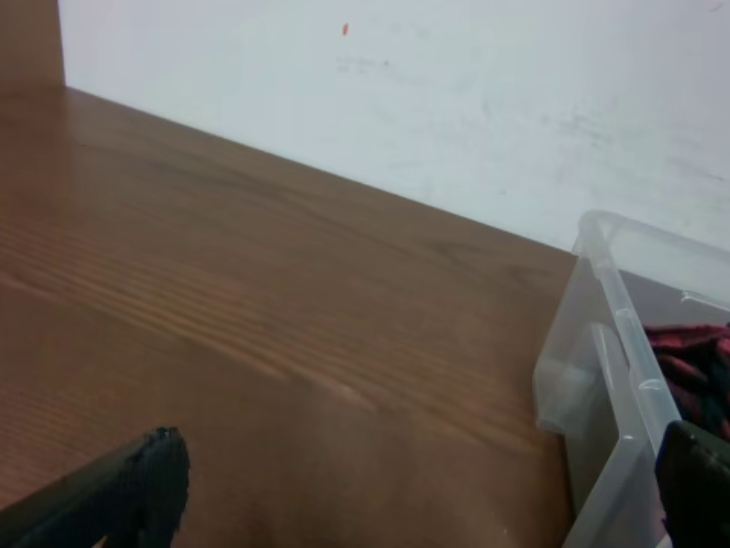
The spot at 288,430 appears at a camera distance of thirty centimetres.
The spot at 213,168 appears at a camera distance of fifty-seven centimetres.
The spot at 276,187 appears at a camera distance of fifty-six centimetres.
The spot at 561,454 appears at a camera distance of thirty-two centimetres.
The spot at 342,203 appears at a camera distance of fifty-seven centimetres.
